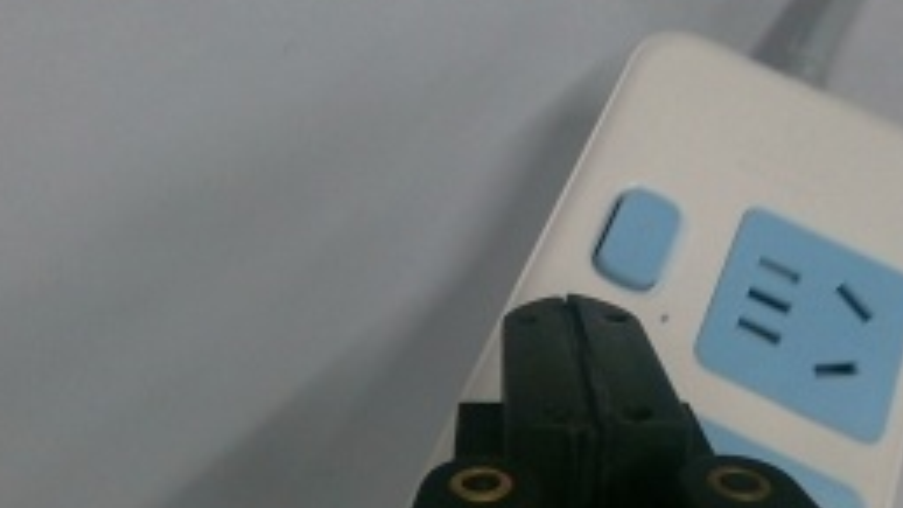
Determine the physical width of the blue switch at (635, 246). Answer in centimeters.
1.2
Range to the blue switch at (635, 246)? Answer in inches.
5.2
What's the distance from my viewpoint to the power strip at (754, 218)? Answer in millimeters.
137
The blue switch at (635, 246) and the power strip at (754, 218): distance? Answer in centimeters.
2.4
